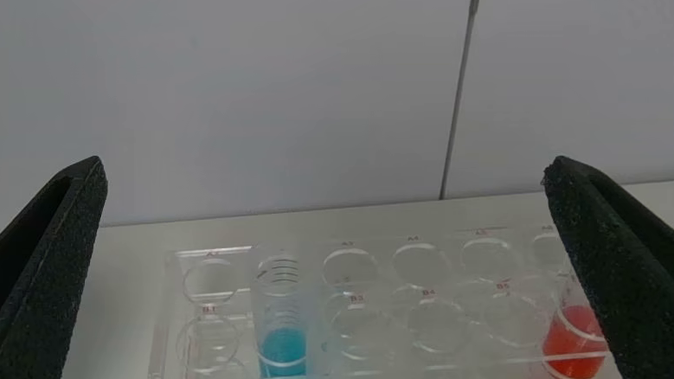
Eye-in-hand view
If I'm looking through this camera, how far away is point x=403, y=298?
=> about 328 mm
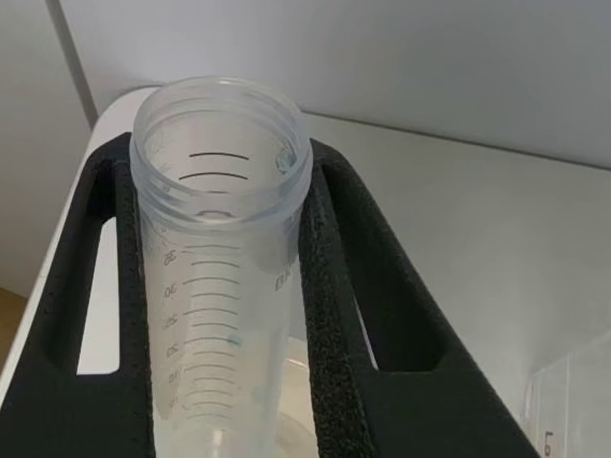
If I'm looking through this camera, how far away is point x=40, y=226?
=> about 674 mm
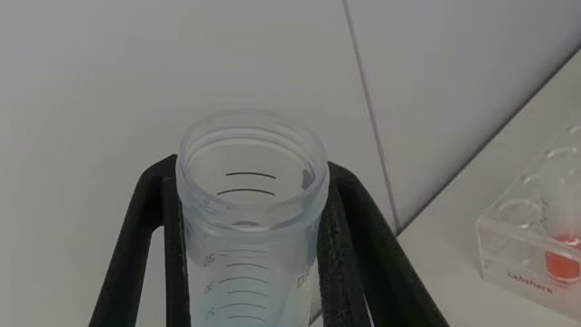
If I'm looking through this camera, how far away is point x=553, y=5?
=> about 683 mm
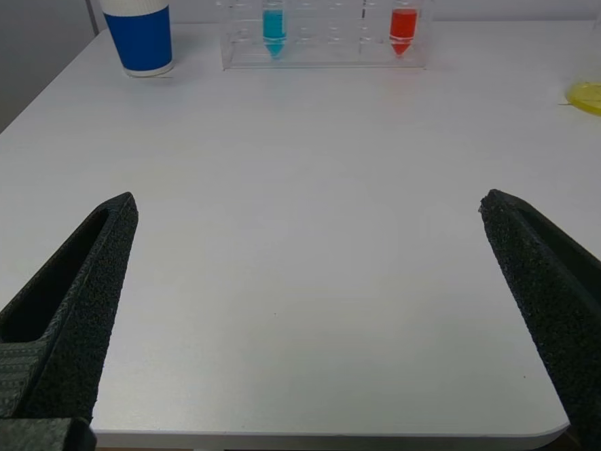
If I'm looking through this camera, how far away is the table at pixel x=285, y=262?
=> about 288 mm
